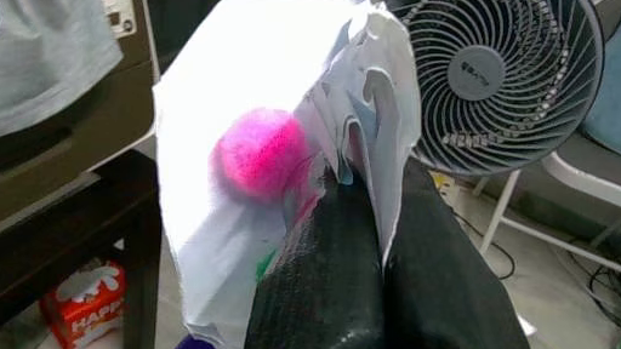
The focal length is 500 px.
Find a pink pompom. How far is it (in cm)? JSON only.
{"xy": [261, 154], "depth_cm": 11.2}
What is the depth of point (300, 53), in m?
0.126
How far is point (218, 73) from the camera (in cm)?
12.0
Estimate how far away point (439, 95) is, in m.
0.560
